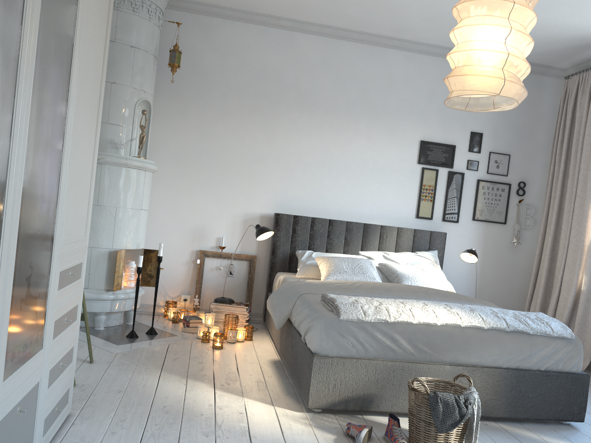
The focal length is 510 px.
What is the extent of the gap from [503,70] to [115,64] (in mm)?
2908

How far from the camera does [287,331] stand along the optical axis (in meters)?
3.52

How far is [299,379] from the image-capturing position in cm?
295

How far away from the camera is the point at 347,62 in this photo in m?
4.87

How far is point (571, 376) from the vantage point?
2.93 meters

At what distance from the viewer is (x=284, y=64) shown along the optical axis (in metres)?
4.77

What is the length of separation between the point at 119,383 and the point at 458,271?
3.52 m

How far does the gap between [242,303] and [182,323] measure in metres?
0.54

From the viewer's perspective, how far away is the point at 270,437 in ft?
7.77

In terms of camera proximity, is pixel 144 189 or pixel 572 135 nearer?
pixel 144 189

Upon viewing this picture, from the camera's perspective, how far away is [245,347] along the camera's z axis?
3.89 metres

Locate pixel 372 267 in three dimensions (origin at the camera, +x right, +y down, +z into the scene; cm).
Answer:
(63, 30, 420)

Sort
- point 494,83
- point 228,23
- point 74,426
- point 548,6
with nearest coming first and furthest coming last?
1. point 494,83
2. point 74,426
3. point 548,6
4. point 228,23

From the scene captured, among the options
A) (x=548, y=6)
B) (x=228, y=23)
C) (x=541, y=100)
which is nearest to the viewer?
(x=548, y=6)

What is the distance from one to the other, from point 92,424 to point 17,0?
1.98 metres

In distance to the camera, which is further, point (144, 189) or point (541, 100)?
point (541, 100)

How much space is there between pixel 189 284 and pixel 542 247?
11.1 ft

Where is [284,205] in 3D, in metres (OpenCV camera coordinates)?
(-0.11, -0.24, 4.83)

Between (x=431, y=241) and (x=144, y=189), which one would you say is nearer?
(x=144, y=189)

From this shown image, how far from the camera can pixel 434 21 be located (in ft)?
14.3

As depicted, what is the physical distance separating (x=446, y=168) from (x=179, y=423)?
3.70 meters

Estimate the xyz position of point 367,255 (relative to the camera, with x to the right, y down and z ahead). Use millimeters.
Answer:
(657, 226, 4643)

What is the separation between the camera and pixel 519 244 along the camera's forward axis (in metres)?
5.25
